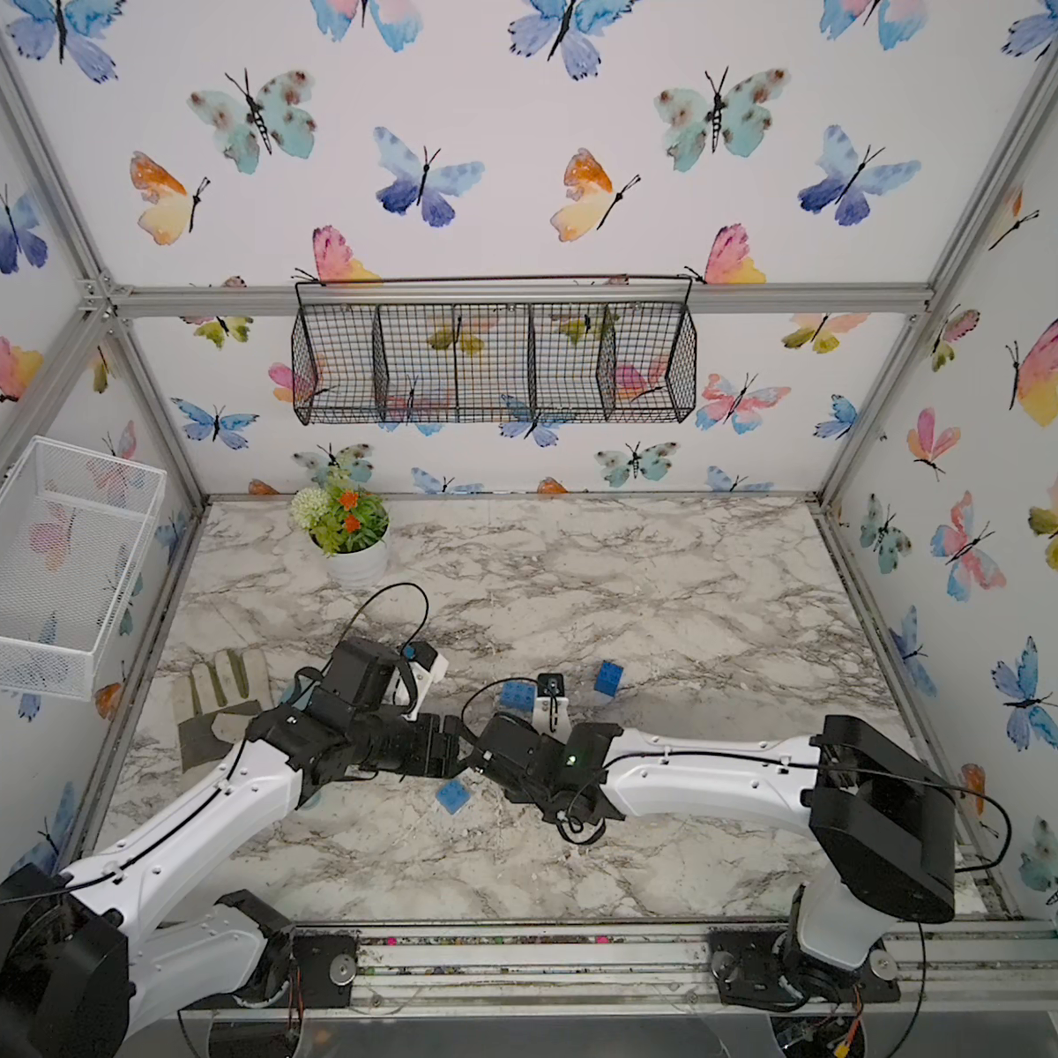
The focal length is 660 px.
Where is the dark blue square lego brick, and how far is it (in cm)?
(611, 676), 95.6 cm
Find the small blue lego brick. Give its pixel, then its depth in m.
(454, 793), 0.871 m
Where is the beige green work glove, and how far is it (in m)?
(226, 695), 0.968 m
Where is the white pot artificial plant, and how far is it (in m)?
(351, 531), 0.990 m
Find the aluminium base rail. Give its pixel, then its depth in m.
(998, 969), 0.763 m
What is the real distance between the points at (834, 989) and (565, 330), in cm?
84.8
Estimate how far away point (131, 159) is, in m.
0.827
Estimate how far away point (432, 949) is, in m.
0.775
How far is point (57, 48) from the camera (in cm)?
74.0
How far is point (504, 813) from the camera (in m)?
0.871
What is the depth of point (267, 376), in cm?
106.9
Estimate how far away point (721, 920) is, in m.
0.803
